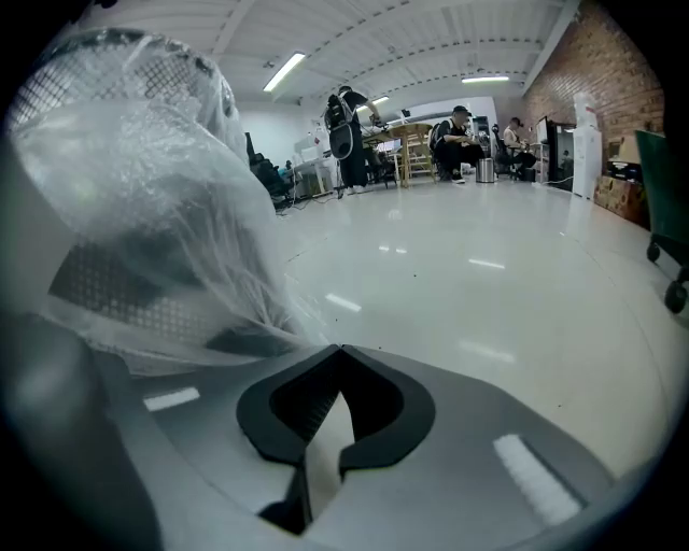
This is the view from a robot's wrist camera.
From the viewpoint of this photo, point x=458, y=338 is 161 millimeters away.
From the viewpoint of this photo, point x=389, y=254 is 375 millimeters away.
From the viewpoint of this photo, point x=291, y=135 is 3352 millimeters away.
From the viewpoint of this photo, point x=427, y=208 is 705 millimeters away.
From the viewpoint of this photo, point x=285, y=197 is 3318 millimeters away.
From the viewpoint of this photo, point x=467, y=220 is 477 millimeters away.
